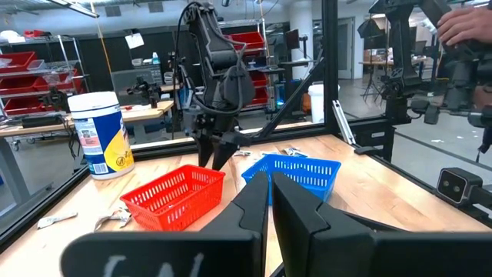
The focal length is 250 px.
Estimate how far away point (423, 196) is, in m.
0.43
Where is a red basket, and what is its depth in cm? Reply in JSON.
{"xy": [163, 200], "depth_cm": 46.8}
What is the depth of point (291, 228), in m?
0.08
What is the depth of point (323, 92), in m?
0.79
